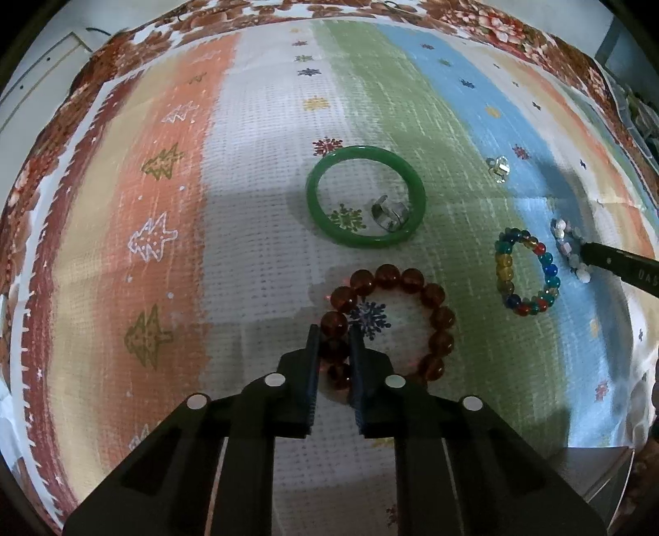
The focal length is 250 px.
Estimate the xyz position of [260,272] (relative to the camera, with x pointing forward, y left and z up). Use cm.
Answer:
(13.2, 3.9, 0.0)

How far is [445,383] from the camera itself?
0.115 m

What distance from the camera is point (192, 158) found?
15.9cm

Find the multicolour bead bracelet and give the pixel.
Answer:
[526, 271]

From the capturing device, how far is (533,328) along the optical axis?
0.125 m

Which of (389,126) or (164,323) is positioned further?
(389,126)

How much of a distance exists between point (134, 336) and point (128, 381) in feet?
0.095

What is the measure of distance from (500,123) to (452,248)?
18.6cm

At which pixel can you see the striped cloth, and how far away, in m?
[255,215], 0.144 m

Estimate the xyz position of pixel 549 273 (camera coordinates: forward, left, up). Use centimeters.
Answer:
(13.8, -16.1, -0.1)

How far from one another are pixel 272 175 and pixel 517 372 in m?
0.201

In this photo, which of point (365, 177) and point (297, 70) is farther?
point (297, 70)

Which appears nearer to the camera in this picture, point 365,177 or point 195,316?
point 195,316

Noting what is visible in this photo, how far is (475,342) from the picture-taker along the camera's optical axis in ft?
0.404

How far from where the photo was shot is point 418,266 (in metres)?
0.137

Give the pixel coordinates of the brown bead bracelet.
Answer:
[391, 325]

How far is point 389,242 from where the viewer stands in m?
0.140

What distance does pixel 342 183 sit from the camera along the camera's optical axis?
0.503ft

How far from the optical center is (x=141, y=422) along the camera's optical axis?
9.6 cm

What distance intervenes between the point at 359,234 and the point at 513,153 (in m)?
0.186
